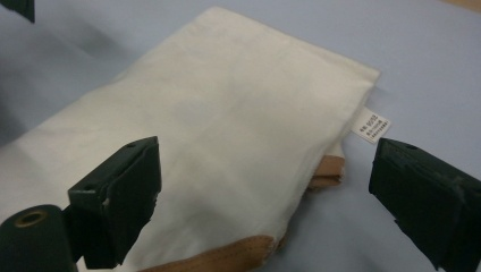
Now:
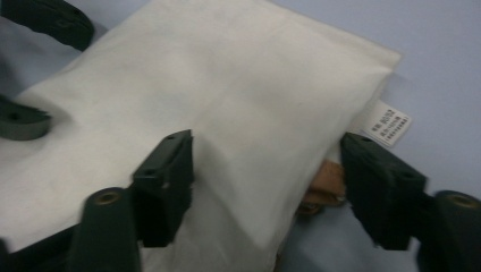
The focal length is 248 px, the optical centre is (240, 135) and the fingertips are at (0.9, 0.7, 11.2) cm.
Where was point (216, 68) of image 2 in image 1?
[234, 82]
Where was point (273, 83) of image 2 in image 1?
[281, 93]
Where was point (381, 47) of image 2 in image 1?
[365, 66]
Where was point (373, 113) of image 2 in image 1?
[361, 118]
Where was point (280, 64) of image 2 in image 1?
[286, 78]
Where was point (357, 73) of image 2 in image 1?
[347, 86]
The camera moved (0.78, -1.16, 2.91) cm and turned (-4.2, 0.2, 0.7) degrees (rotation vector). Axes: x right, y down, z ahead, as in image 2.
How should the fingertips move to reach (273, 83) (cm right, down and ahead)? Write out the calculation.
Match in image 1: (281, 93)
Lens distortion: small
Without the rotation = (281, 93) rotated by (4.2, -0.2, -0.7) degrees = (280, 74)
Shift in y = 74 - 83 = -9 px, too small to triangulate
Depth by eye ≈ 11.6 cm
Right of the camera = (x - centre x) * depth / focal length = (273 - 240) * 11.6 / 248 = 1.5 cm
Down from the camera = (y - centre y) * depth / focal length = (83 - 135) * 11.6 / 248 = -2.4 cm
Offset = (right, down, depth) - fingertips = (1.5, -2.4, 11.6) - (0.9, 0.7, 11.2) = (0.6, -3.1, 0.4) cm
Between the fingers? no
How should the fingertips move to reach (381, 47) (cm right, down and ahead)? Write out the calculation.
Match in image 1: (365, 66)
Lens distortion: small
Without the rotation = (365, 66) rotated by (4.2, -0.2, -0.7) degrees = (366, 45)
Shift in x = 366 - 381 = -15 px
Pixels from centre = 366 - 240 = 126 px
Depth = (focal length * move right - pixels from centre * move ahead) / shift = (248 * 0.78 - 126 * 2.91) / (-15) = (193.44 - 366.66) / (-15) = -173.22 / (-15) = 11.5 cm
Right of the camera = (x - centre x) * depth / focal length = (381 - 240) * 11.5 / 248 = 6.5 cm
Down from the camera = (y - centre y) * depth / focal length = (47 - 135) * 11.5 / 248 = -4.1 cm
Offset = (right, down, depth) - fingertips = (6.5, -4.1, 11.5) - (0.9, 0.7, 11.2) = (5.6, -4.8, 0.3) cm
Between the fingers? no
